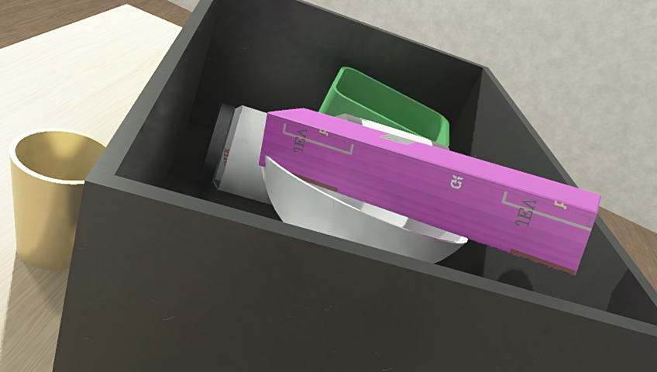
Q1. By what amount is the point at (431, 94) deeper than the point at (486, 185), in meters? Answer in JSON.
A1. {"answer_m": 0.310}

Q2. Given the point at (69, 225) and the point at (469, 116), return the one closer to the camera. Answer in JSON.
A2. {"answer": "point at (69, 225)"}

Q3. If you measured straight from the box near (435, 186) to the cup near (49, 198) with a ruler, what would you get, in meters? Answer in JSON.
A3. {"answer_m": 0.240}

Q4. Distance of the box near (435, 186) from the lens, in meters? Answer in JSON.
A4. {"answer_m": 0.339}

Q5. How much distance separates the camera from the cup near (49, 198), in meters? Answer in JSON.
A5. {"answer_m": 0.365}

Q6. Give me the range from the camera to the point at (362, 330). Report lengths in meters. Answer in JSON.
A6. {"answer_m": 0.276}

